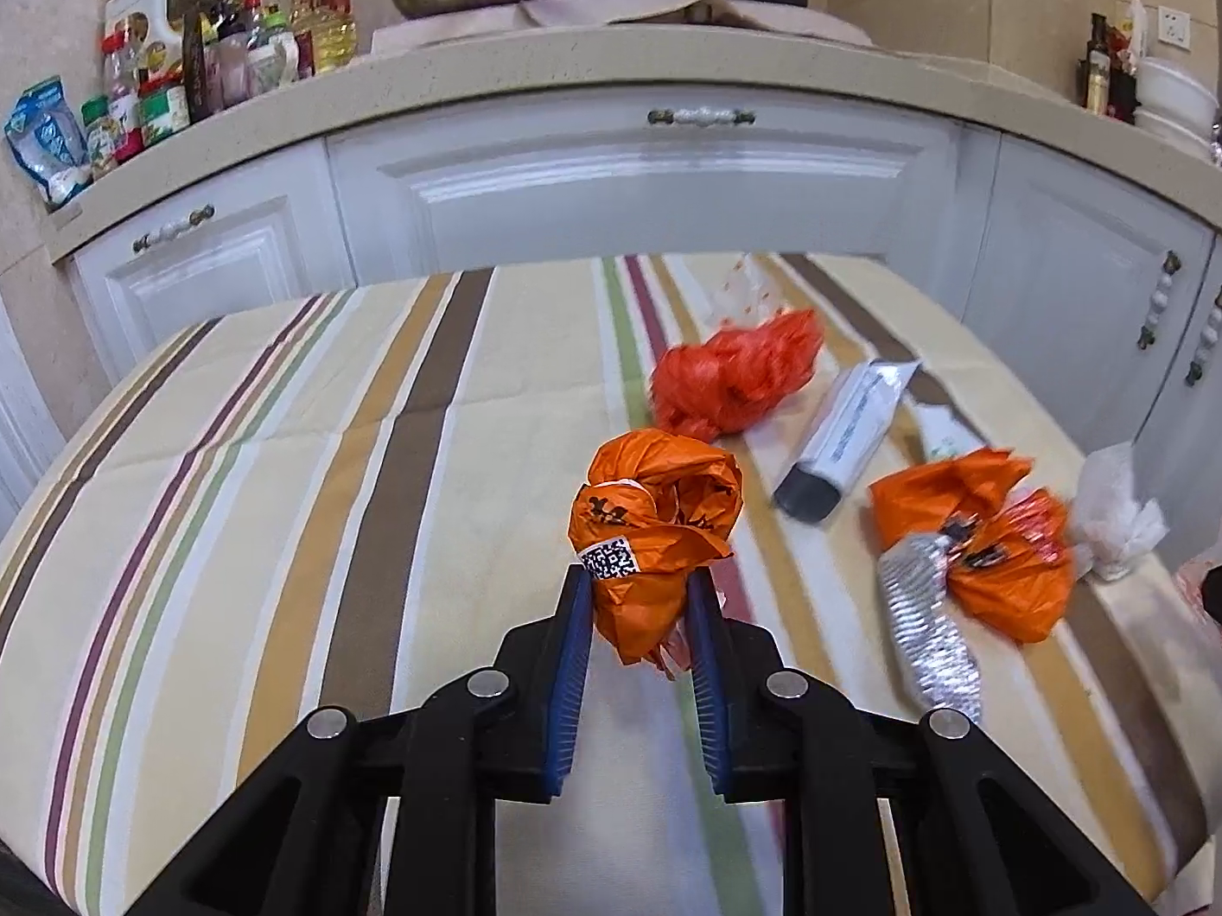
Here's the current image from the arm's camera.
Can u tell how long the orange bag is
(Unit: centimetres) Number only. 5.1
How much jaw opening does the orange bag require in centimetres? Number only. 3.2
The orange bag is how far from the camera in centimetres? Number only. 11.5
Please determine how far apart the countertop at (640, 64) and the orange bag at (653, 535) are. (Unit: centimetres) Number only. 51.6
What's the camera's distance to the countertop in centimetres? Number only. 43.1
